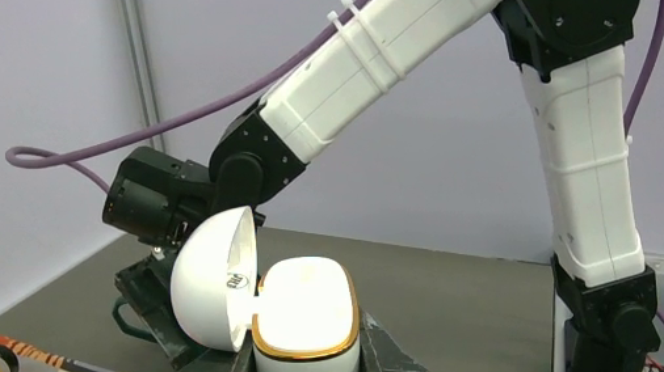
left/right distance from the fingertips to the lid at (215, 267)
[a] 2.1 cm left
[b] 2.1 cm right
a
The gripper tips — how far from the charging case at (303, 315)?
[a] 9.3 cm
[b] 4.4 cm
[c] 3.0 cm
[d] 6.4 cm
c
